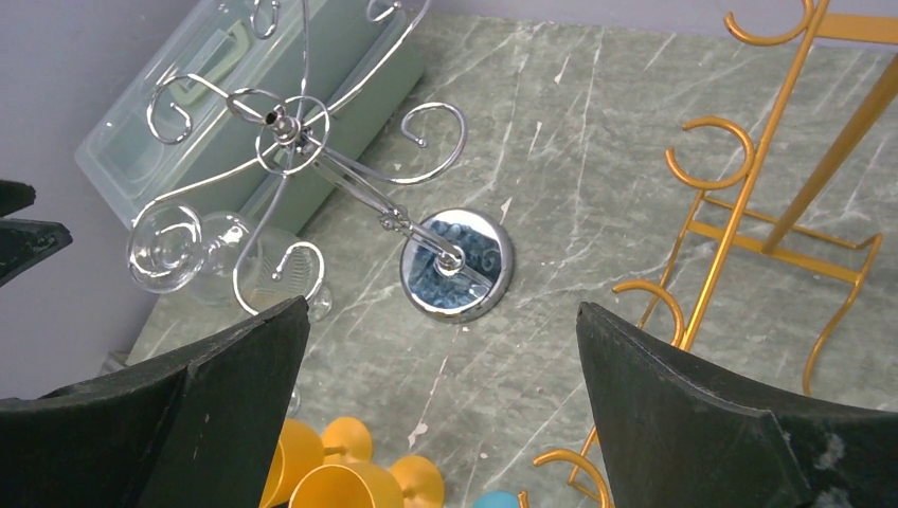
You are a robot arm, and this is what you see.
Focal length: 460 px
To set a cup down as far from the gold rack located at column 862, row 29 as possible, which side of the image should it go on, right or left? left
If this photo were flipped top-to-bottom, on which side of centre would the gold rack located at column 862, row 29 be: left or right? right
